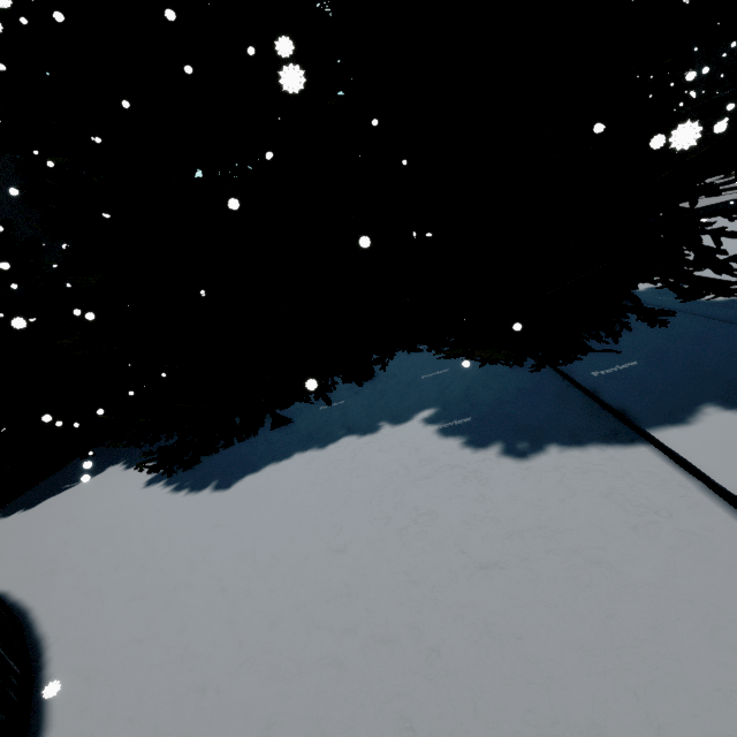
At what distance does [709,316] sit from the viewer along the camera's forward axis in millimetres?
6039

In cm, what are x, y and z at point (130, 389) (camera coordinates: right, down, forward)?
(-653, 58, 1012)

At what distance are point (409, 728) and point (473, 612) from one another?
2.97 feet

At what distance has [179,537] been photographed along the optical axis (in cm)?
566

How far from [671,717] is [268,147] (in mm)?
8400

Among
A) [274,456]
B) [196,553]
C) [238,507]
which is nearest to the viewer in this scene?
[196,553]

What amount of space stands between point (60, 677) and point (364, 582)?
134 inches

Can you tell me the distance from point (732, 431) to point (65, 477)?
14.9 meters

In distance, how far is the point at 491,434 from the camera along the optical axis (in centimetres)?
534

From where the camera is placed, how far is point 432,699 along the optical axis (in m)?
2.54

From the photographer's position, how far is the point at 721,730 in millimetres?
1963

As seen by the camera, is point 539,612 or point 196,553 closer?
point 539,612

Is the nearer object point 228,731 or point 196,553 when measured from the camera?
point 228,731

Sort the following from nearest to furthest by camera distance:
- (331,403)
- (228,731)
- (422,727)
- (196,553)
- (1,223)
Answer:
(422,727) < (228,731) < (196,553) < (331,403) < (1,223)

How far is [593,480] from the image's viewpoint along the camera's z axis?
3.87m

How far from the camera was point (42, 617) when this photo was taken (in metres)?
4.96

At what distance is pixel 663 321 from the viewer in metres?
5.50

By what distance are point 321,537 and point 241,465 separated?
137 inches

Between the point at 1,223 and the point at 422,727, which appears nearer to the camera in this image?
the point at 422,727

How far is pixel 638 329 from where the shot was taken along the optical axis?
21.5 ft

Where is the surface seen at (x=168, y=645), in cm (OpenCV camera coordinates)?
(-204, 283, 376)

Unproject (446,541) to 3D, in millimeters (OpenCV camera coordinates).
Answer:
(799, 1781, 3787)

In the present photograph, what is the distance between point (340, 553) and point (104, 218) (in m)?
6.58
